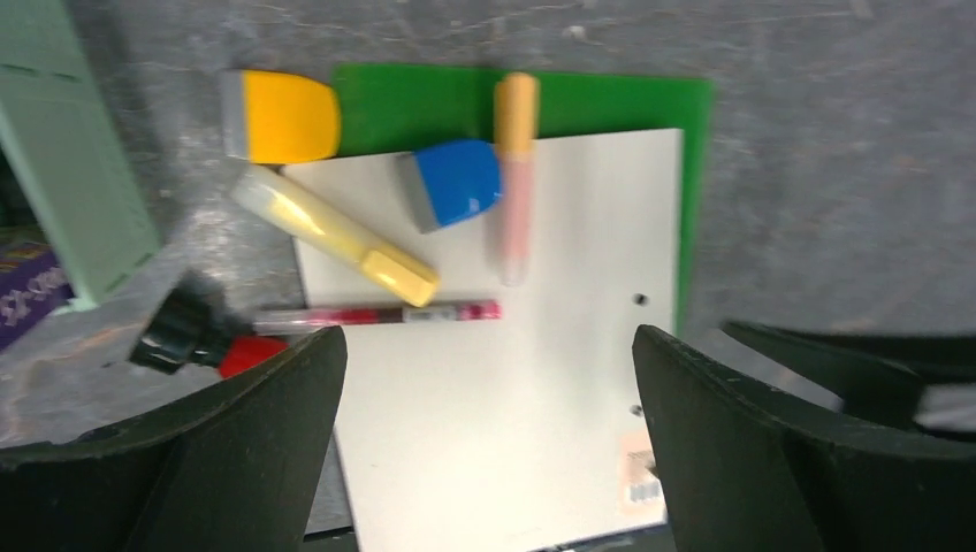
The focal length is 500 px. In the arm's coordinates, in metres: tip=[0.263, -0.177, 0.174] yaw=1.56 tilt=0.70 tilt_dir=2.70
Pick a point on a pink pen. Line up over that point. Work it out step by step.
Pink pen: pixel (517, 91)
Going straight down, the gripper lands at: (405, 247)
Error right in the picture ≈ 0.061 m
Error up in the picture ≈ 0.084 m
Picture right, in the arm's axes = (cos(yaw), sin(yaw)) = (cos(1.56), sin(1.56)) = (0.011, 1.000)
Picture up, in the arm's axes = (-sin(yaw), cos(yaw)) = (-1.000, 0.011)
Move = error right × picture right + error up × picture up = 0.061 × (0.011, 1.000) + 0.084 × (-1.000, 0.011) = (-0.083, 0.062) m
New position = tip + move = (0.263, -0.177) + (-0.083, 0.062) = (0.180, -0.115) m
Distance to move = √((-0.083)² + 0.062²) = 0.104 m
Lined up before moving (within 0.02 m)? 0.104 ≥ 0.02, so no
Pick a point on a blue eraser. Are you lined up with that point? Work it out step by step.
Blue eraser: pixel (452, 175)
Going straight down, the gripper lands at: (405, 247)
Error right in the picture ≈ 0.025 m
Error up in the picture ≈ 0.041 m
Picture right, in the arm's axes = (cos(yaw), sin(yaw)) = (cos(1.56), sin(1.56)) = (0.011, 1.000)
Picture up, in the arm's axes = (-sin(yaw), cos(yaw)) = (-1.000, 0.011)
Move = error right × picture right + error up × picture up = 0.025 × (0.011, 1.000) + 0.041 × (-1.000, 0.011) = (-0.041, 0.025) m
New position = tip + move = (0.263, -0.177) + (-0.041, 0.025) = (0.222, -0.152) m
Distance to move = √((-0.041)² + 0.025²) = 0.048 m
Lined up (within 0.02 m)? 0.048 ≥ 0.02, so no
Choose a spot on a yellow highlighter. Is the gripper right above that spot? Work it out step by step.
Yellow highlighter: pixel (266, 192)
Going straight down, the gripper lands at: (405, 247)
Error right in the picture ≈ -0.069 m
Error up in the picture ≈ 0.034 m
Picture right, in the arm's axes = (cos(yaw), sin(yaw)) = (cos(1.56), sin(1.56)) = (0.011, 1.000)
Picture up, in the arm's axes = (-sin(yaw), cos(yaw)) = (-1.000, 0.011)
Move = error right × picture right + error up × picture up = -0.069 × (0.011, 1.000) + 0.034 × (-1.000, 0.011) = (-0.035, -0.069) m
New position = tip + move = (0.263, -0.177) + (-0.035, -0.069) = (0.228, -0.246) m
Distance to move = √((-0.035)² + (-0.069)²) = 0.077 m
Lined up (within 0.02 m)? 0.077 ≥ 0.02, so no
